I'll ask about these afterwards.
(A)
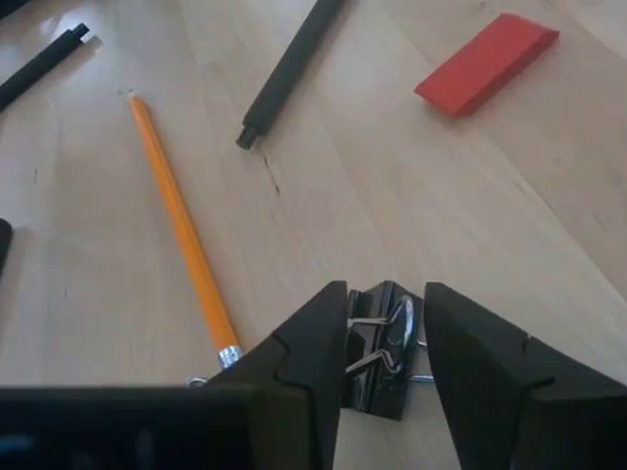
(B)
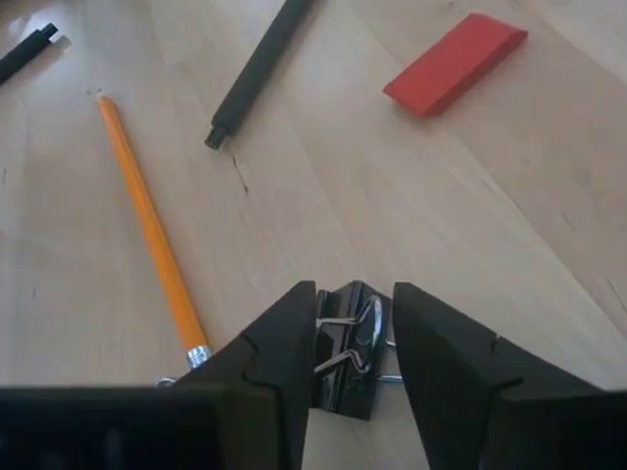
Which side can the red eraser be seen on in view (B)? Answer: right
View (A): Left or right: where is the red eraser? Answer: right
